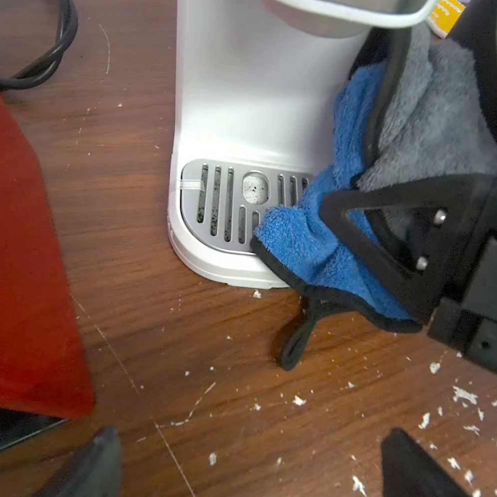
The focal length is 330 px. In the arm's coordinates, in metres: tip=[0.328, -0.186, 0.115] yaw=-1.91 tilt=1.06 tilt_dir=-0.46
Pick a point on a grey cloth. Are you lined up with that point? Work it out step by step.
Grey cloth: at (435, 135)
Where the gripper would land if lowered vertically: (210, 444)
Gap right in the picture ≈ 0.089 m
Gap up in the picture ≈ 0.113 m
Picture right, in the arm's axes = (cos(yaw), sin(yaw)) = (cos(-1.91), sin(-1.91)) = (-0.333, -0.943)
Picture up, in the arm's axes = (-sin(yaw), cos(yaw)) = (0.943, -0.333)
Move = gap right * picture right + gap up * picture up = 0.089 * (-0.333, -0.943) + 0.113 * (0.943, -0.333) = (0.077, -0.122) m
New position = tip + move = (0.328, -0.186) + (0.077, -0.122) = (0.405, -0.308) m
Distance to move = sqrt(0.077^2 + (-0.122)^2) = 0.144 m
Lined up (within 0.02 m)? 0.144 >= 0.02, so no
